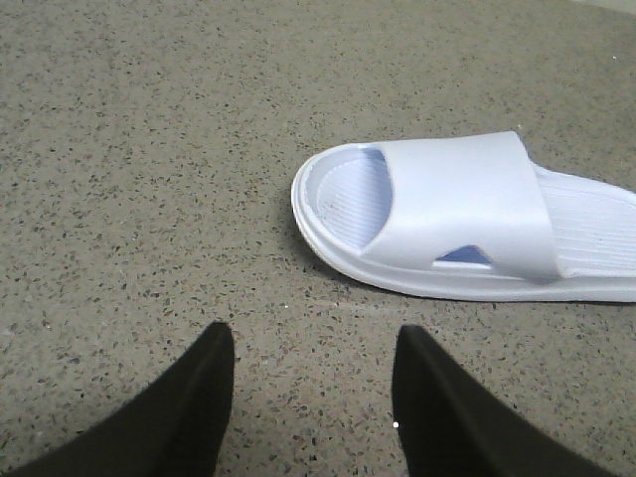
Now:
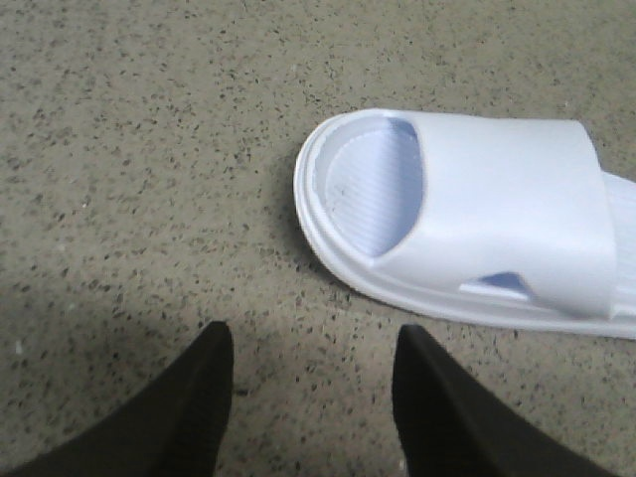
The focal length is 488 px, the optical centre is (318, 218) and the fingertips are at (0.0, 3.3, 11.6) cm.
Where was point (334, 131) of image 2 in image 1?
[319, 161]
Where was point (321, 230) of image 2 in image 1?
[317, 232]
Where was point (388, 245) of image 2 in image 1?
[370, 239]
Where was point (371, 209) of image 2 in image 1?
[355, 217]
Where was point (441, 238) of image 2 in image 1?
[411, 226]
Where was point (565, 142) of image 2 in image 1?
[502, 147]
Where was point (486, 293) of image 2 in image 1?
[456, 267]
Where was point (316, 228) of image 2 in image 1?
[313, 231]
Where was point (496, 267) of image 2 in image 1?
[459, 242]
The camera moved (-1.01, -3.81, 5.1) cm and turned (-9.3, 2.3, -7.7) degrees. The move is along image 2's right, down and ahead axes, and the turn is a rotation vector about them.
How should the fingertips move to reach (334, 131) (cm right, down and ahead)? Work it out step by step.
Same point in image 1: (319, 161)
Lens distortion: small
Corrected for the turn = (319, 161) rotated by (9.3, -2.3, 7.7) degrees = (312, 78)
Shift in y = 78 - 131 = -53 px
Pixels from centre = 78 - 218 = -140 px
Depth = (focal length · move down - pixels from centre · move ahead) / shift = (488 · (-3.81) - (-140) · 5.1) / (-53) = (-1859.28 - (-714)) / (-53) = -1145.28 / (-53) = 21.6 cm
Right of the camera = (x - centre x) · depth / focal length = (334 - 318) · 21.6 / 488 = 0.7 cm
Down from the camera = (y - centre y) · depth / focal length = (131 - 218) · 21.6 / 488 = -3.9 cm
Offset = (right, down, depth) - fingertips = (0.7, -3.9, 21.6) - (0.0, 3.3, 11.6) = (0.7, -7.2, 10.0) cm
Between the fingers? no
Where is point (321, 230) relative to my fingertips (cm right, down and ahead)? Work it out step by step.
Same point in image 1: (317, 232)
Lens distortion: small
Corrected for the turn = (317, 232) rotated by (9.3, -2.3, 7.7) degrees = (301, 151)
Shift in y = 151 - 230 = -79 px
Pixels from centre = 151 - 218 = -67 px
Depth = (focal length · move down - pixels from centre · move ahead) / shift = (488 · (-3.81) - (-67) · 5.1) / (-79) = (-1859.28 - (-341.7)) / (-79) = -1517.58 / (-79) = 19.2 cm
Right of the camera = (x - centre x) · depth / focal length = (321 - 318) · 19.2 / 488 = 0.1 cm
Down from the camera = (y - centre y) · depth / focal length = (230 - 218) · 19.2 / 488 = 0.5 cm
Offset = (right, down, depth) - fingertips = (0.1, 0.5, 19.2) - (0.0, 3.3, 11.6) = (0.1, -2.8, 7.6) cm
Between the fingers? no
